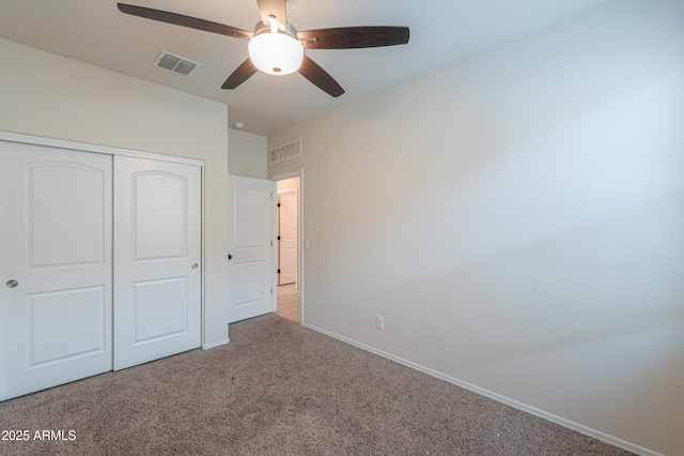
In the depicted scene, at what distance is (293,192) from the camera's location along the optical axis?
616 centimetres

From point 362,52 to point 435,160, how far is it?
107cm

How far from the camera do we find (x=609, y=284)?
1.80 meters

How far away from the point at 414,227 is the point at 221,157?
2284mm

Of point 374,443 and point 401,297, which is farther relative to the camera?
point 401,297

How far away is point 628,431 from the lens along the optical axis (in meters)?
1.74

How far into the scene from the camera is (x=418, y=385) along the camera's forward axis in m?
2.43

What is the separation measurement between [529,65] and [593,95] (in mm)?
474

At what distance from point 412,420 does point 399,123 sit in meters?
2.50

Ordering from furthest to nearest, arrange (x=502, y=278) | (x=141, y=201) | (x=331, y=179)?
(x=331, y=179) → (x=141, y=201) → (x=502, y=278)

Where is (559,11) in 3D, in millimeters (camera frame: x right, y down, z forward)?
(1408, -1401, 1842)

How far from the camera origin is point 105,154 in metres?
2.58

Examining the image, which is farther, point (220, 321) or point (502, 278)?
point (220, 321)

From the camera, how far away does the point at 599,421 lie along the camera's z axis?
1822 mm

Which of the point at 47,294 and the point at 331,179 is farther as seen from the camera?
the point at 331,179

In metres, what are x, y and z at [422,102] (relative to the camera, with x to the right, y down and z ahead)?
(0.74, -1.16, 2.63)

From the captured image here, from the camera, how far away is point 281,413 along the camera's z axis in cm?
206

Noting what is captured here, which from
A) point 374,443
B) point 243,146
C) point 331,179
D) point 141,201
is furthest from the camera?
point 243,146

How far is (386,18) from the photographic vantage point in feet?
6.30

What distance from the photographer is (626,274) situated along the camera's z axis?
175 centimetres

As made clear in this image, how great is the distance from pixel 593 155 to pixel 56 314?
13.8 ft

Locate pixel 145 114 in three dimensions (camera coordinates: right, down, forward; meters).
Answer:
(-1.90, -1.10, 2.75)

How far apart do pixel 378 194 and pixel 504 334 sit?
166cm
